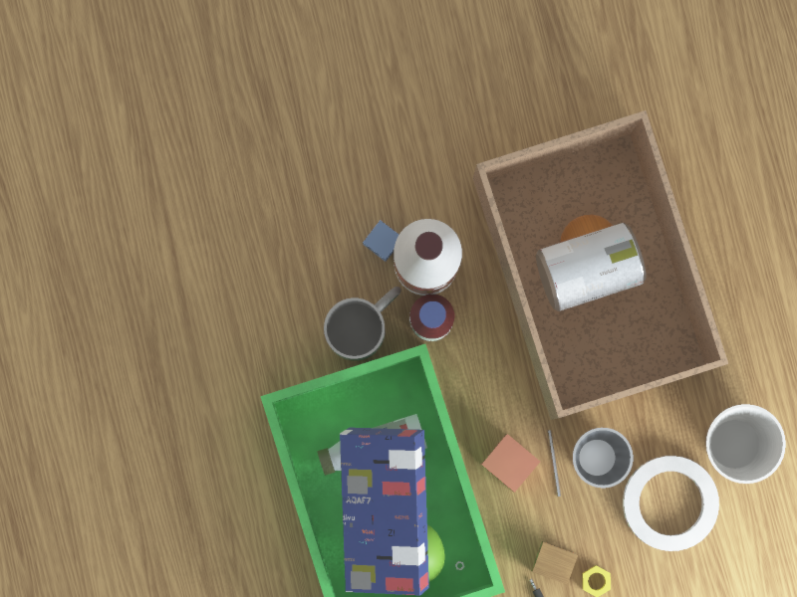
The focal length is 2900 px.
> What is the direct line distance between the block at (510, 463) and the nut at (603, 588), in meters?
0.18m
> What is the direct line distance between the can at (591, 267) and the point at (495, 548), in meters?
0.37m
> What is the direct line distance between the point at (276, 235) and the point at (339, 472), in meters?
0.29m
